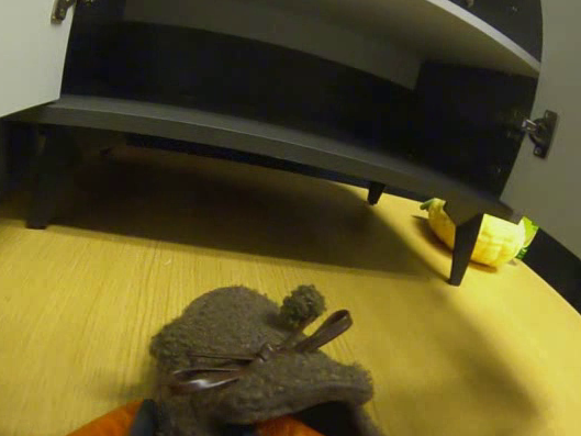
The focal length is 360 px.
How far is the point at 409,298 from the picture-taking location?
13.90 inches

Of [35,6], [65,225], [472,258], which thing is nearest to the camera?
[35,6]

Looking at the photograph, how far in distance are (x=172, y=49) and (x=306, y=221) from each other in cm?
34.5

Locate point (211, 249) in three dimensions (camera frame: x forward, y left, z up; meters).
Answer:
(0.315, 0.072, -0.033)

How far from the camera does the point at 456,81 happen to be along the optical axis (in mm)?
467

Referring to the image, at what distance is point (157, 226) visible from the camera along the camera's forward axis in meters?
0.323

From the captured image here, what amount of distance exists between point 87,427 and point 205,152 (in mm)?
568

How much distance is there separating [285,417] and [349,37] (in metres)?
0.577

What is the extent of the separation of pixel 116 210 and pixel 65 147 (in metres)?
0.107

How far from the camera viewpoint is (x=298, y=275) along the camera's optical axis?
0.324 m

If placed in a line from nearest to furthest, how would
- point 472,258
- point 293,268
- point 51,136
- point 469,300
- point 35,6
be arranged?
point 35,6
point 51,136
point 293,268
point 469,300
point 472,258

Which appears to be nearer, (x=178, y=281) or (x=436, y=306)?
(x=178, y=281)

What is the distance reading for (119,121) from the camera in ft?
0.716

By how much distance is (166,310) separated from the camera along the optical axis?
220 millimetres

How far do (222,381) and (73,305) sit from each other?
14.0 centimetres

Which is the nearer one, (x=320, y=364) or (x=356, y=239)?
(x=320, y=364)

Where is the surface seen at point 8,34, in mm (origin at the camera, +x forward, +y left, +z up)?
(117, 138, 119)

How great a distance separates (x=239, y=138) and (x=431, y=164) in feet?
1.074

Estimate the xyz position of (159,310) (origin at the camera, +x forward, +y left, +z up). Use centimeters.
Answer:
(21.7, 8.6, -7.1)

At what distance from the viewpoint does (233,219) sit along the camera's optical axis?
0.392m

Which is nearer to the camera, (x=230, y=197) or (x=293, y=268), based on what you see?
(x=293, y=268)

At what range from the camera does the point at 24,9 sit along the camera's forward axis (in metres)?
0.121

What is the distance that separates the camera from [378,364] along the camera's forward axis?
0.791 feet
